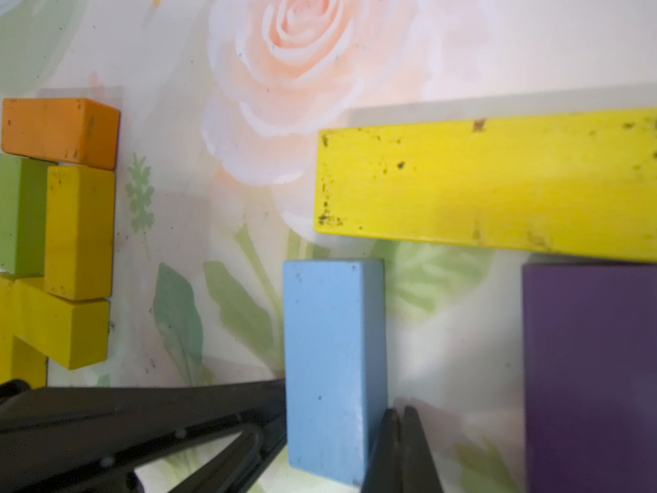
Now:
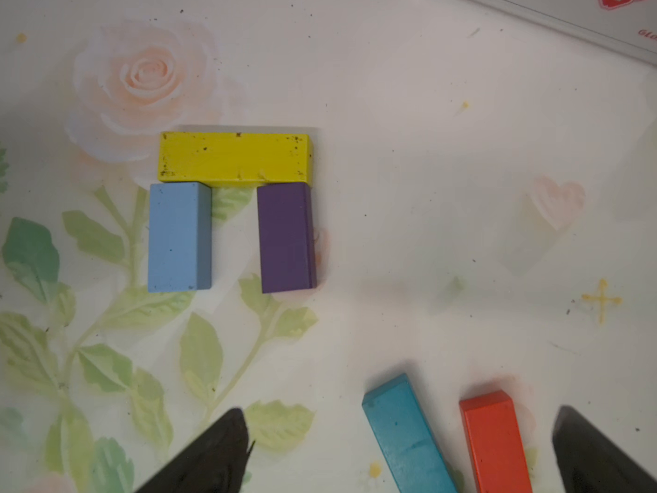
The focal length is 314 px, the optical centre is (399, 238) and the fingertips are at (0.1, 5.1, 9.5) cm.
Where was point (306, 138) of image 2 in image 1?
out of view
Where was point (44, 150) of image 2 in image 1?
[184, 167]
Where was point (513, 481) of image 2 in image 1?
out of view
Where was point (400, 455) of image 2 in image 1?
out of view
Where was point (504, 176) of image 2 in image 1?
out of view
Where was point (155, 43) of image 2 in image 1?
out of view
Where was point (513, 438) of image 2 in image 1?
out of view
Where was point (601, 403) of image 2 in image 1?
out of view
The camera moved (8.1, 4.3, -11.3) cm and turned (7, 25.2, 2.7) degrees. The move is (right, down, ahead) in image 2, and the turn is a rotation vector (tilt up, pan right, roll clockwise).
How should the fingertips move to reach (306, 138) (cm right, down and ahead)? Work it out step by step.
Same point in image 1: out of view, so can't triangulate
Depth ≈ 19.1 cm
Right of the camera ≈ -5.6 cm
Down from the camera ≈ -5.7 cm
Offset = (right, down, depth) - fingertips = (-5.6, -5.7, 19.1) - (0.1, 5.1, 9.5) = (-5.7, -10.8, 9.6) cm
Between the fingers? no
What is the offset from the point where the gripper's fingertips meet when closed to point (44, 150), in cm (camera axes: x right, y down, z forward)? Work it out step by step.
Same point in image 1: (184, 167)
Lens distortion: small
Without the rotation = (184, 167) rotated by (-7, -25.2, -2.7) degrees = (-128, 197)
Shift in x = -128 - 44 = -172 px
Pixels from centre = -128 - 399 = -527 px
Depth = (focal length * move right - pixels from centre * move ahead) / shift = (314 * 8.1 - (-527) * (-11.3)) / (-172) = (2543.4 - 5955.1) / (-172) = -3411.7 / (-172) = 19.8 cm
Right of the camera ≈ -22.4 cm
Down from the camera ≈ -5.2 cm
Offset = (right, down, depth) - fingertips = (-22.4, -5.2, 19.8) - (0.1, 5.1, 9.5) = (-22.5, -10.3, 10.3) cm
Between the fingers? no
